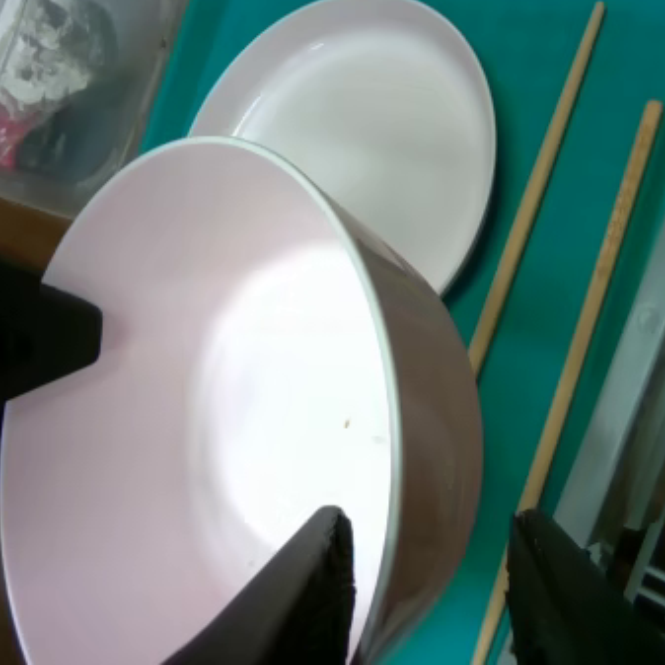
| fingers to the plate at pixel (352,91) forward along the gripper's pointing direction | 0.262 m |
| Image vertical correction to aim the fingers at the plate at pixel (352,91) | Up |
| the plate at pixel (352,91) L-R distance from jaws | Left: 0.040 m |
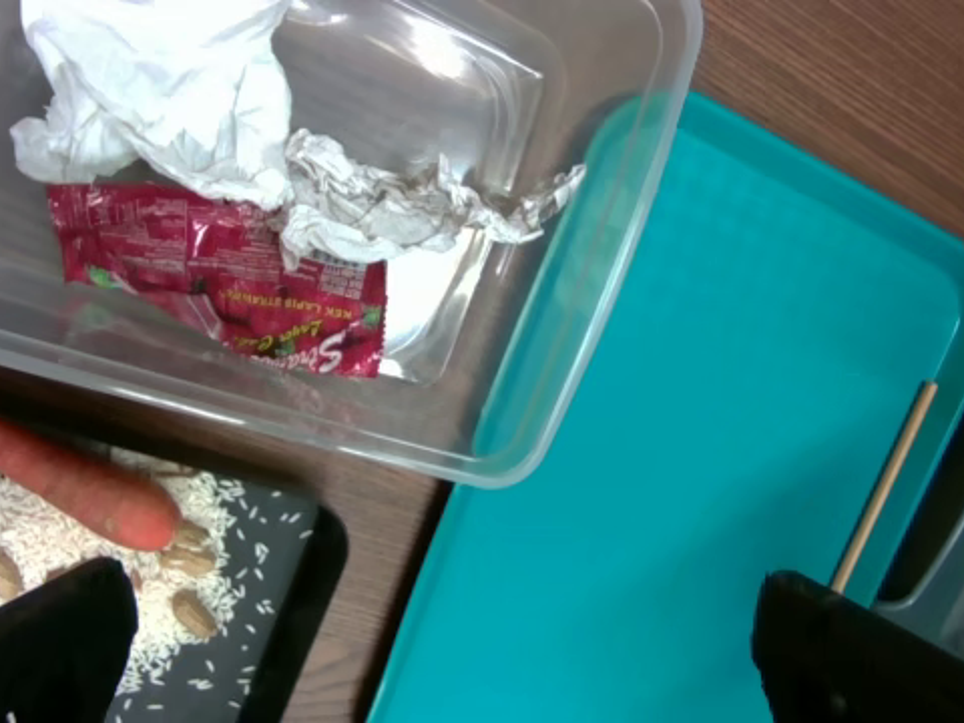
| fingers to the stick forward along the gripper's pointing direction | 0.276 m |
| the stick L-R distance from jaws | Right: 0.291 m |
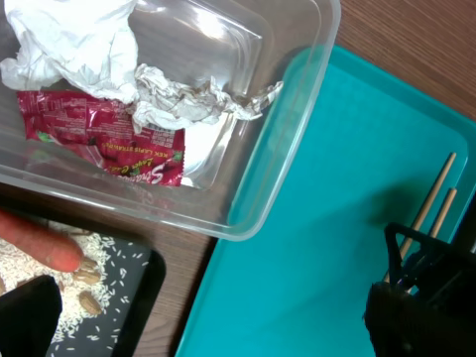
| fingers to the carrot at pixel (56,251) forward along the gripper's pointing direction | 0.144 m |
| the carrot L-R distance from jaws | Left: 0.133 m |
